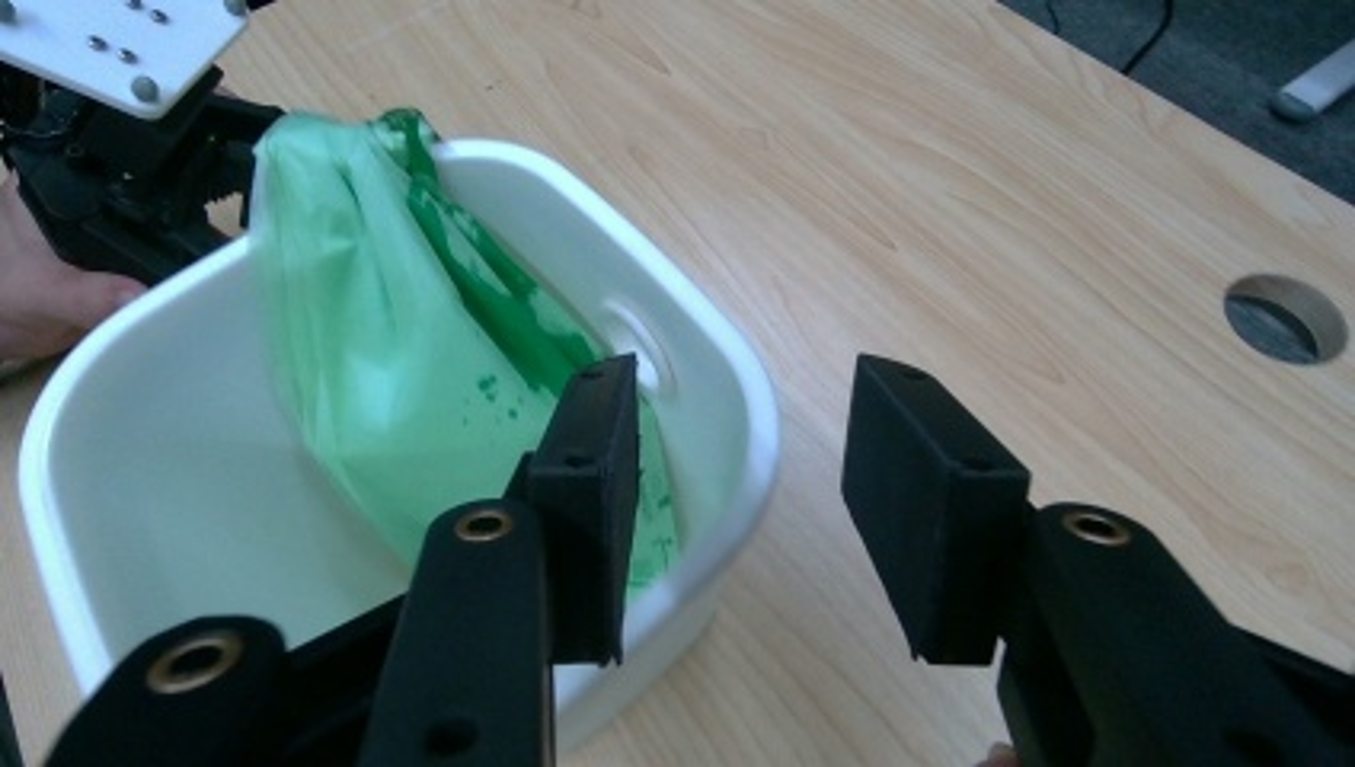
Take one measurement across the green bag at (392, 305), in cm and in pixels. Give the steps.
Physical span ≈ 6.3 cm
Endpoints: (283, 389), (488, 232)
Span in pixels = √((488 - 283)² + (389 - 232)²) = 258 px
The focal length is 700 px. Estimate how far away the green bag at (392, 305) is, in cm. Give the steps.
Distance = focal length × physical span / span in pixels = 700 × 6.3 / 258 = 17.1 cm
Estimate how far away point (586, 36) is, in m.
0.430
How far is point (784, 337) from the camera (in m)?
0.320
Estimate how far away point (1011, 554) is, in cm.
7.4
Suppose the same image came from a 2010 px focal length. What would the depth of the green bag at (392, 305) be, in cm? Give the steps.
Distance = focal length × physical span / span in pixels = 2010 × 6.3 / 258 = 49.1 cm
